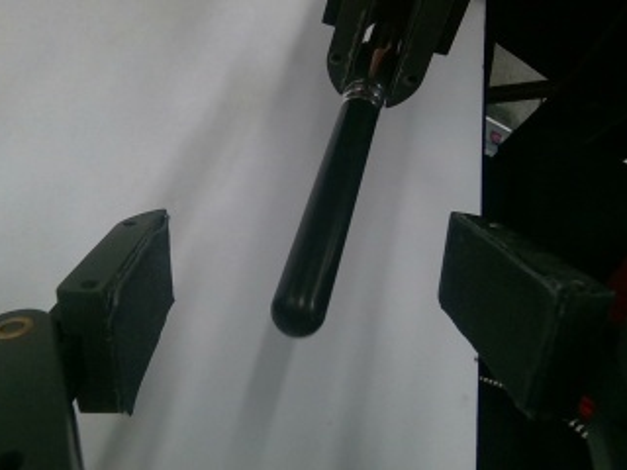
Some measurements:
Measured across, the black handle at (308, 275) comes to 1.0 cm.
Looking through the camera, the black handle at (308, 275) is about 9.0 cm away.
